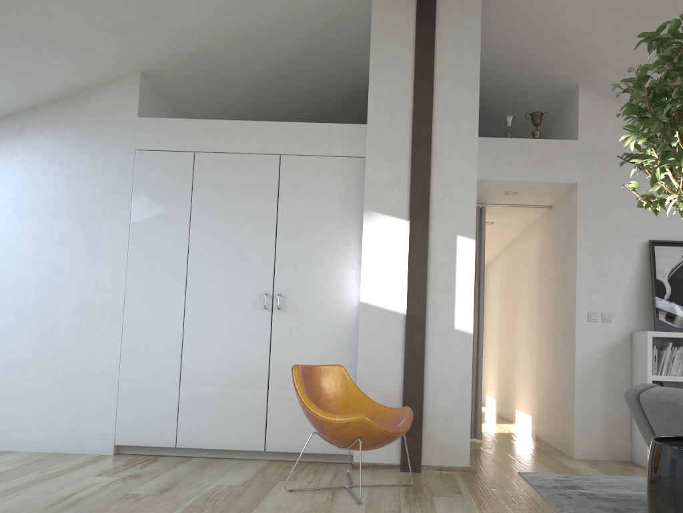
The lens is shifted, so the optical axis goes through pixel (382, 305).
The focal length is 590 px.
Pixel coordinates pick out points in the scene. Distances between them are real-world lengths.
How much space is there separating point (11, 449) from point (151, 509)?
6.75 feet

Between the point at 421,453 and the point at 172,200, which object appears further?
the point at 172,200

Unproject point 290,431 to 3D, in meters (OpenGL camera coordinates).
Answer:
(-0.66, -0.90, -4.25)

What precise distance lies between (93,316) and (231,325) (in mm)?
1019

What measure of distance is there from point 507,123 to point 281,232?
7.35 feet

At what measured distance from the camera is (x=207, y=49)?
448cm

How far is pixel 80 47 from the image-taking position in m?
3.98

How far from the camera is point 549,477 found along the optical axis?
4.01m

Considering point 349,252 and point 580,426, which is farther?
point 580,426

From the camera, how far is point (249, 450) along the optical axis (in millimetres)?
4245

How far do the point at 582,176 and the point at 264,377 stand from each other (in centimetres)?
311

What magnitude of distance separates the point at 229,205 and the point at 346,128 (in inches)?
40.9

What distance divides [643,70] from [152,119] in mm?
3543

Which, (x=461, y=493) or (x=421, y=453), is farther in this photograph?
(x=421, y=453)

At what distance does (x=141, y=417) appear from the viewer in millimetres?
4275

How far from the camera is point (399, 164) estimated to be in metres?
4.24

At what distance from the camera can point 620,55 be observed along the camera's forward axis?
4469 millimetres

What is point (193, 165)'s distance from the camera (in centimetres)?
442

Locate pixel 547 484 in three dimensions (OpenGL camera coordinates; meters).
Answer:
(1.06, -1.15, -3.80)

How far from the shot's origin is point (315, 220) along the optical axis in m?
4.36

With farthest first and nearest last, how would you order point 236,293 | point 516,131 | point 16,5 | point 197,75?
point 516,131
point 197,75
point 236,293
point 16,5

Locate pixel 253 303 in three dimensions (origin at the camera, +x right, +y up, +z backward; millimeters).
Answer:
(-945, 15, -4324)

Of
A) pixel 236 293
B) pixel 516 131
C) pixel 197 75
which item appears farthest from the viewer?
pixel 516 131
